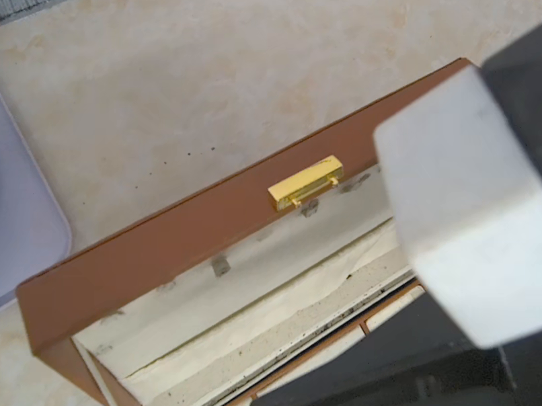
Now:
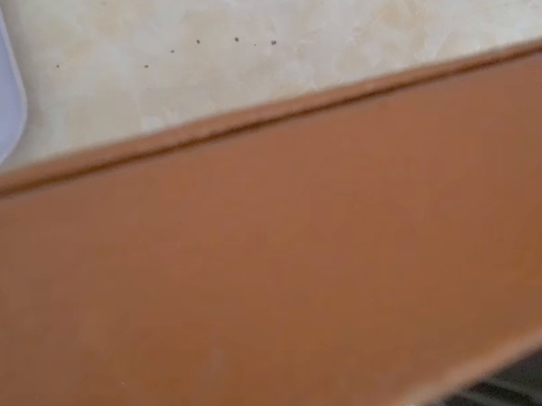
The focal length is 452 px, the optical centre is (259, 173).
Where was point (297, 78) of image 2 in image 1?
[233, 166]
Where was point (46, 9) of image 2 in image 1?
[71, 172]
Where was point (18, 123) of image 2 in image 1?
[67, 243]
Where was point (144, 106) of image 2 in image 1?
[139, 211]
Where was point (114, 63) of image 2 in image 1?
[116, 191]
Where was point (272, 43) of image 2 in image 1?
[212, 149]
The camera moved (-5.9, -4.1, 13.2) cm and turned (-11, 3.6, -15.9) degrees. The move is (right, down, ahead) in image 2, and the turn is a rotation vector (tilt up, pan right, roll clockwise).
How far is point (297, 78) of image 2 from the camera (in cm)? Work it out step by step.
Same point in image 1: (233, 166)
Lens distortion: small, but non-square pixels can throw off triangulation
Estimated depth ≈ 27.1 cm
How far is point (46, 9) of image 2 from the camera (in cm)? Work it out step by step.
Same point in image 1: (71, 172)
Lens distortion: small, but non-square pixels can throw off triangulation
Estimated depth ≈ 23.6 cm
